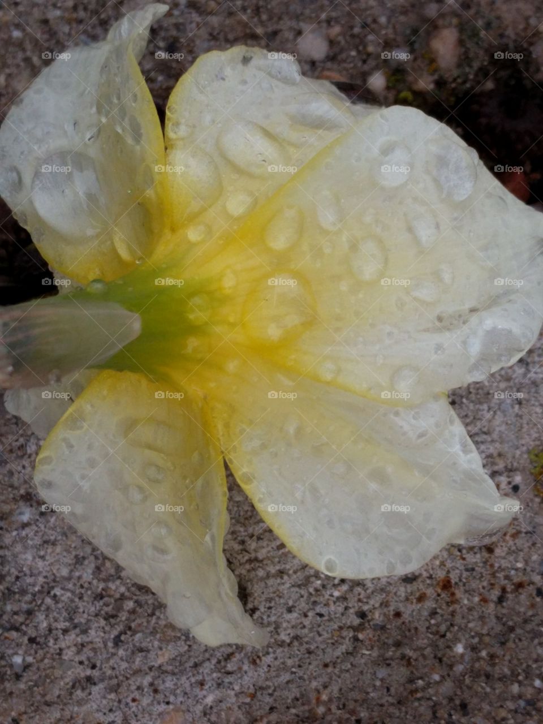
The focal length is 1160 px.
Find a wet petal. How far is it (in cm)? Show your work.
Pixel: (354, 472)
Opposite edges: (212, 411), (498, 529)
Apparent size = sqrt((498 - 212)^2 + (529 - 411)^2) = 309 px
True size ≈ 3.4 cm
Depth = focal length * true size / apparent size = 1160 * 3.4 / 309 = 12.8 cm
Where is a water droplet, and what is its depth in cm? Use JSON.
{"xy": [278, 308], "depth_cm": 12.3}
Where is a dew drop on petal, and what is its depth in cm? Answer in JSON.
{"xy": [452, 168], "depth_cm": 11.9}
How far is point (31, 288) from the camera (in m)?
0.16
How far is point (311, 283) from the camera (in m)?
0.12
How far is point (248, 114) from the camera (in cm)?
12.6
